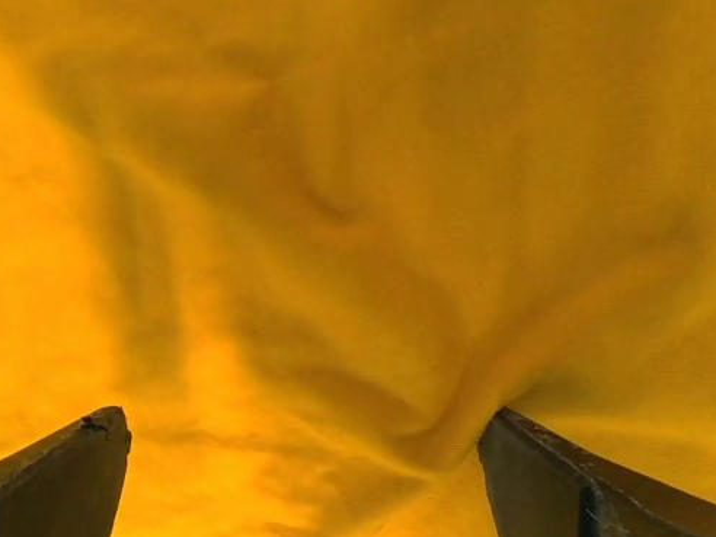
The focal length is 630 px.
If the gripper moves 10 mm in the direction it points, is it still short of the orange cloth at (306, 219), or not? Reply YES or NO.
YES
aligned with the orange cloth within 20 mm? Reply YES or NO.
NO
